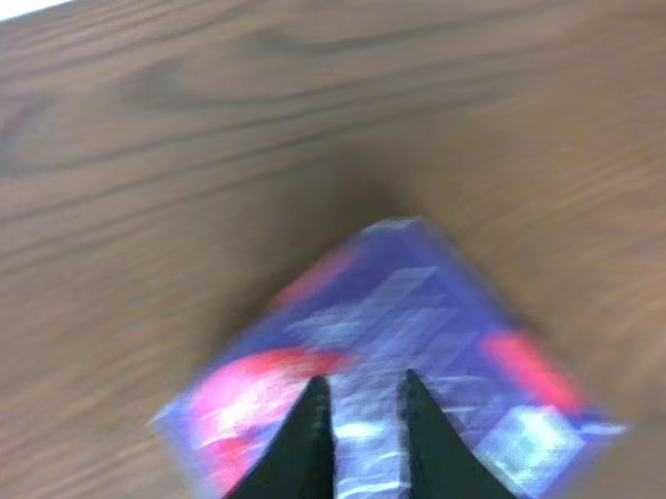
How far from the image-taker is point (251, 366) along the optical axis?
0.168 meters

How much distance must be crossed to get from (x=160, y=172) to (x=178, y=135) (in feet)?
0.080

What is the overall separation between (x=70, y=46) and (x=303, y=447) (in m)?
0.299

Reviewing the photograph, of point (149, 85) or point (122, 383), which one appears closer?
point (122, 383)

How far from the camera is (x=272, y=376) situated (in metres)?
0.166

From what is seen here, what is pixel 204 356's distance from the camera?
0.735 ft

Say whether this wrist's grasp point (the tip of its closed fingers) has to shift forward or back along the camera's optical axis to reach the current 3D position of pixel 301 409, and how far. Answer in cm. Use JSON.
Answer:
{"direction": "back", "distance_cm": 1.7}

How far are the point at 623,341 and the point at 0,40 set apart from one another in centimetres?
39.1

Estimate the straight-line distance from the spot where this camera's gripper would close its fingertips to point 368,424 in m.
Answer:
0.072

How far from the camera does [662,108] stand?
0.258 metres

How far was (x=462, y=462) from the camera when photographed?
0.059 m

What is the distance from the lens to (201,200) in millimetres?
247

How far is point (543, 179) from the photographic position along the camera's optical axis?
24.7cm

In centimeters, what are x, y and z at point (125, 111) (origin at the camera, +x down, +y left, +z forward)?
(-7.9, 11.8, 26.2)

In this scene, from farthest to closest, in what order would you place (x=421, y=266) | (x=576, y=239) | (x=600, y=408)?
(x=576, y=239) > (x=600, y=408) > (x=421, y=266)

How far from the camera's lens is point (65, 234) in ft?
0.795

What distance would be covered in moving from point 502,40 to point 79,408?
309mm

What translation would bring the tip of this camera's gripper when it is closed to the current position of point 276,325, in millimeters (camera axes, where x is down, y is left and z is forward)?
(-6, 26, 77)

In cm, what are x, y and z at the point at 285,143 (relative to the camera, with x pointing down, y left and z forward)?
(-6.0, 2.7, 25.5)

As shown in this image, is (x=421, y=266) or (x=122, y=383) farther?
(x=122, y=383)

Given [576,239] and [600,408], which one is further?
[576,239]

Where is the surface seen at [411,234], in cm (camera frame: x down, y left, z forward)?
(-0.6, -3.2, 18.3)

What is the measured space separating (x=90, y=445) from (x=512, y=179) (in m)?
0.253

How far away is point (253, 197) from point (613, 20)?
9.97 inches

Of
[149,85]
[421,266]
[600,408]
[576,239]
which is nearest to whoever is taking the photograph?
[421,266]

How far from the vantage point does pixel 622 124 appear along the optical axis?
0.839 ft

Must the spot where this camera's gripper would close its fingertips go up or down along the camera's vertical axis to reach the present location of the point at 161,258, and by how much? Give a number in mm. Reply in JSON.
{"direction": "up", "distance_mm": 30}
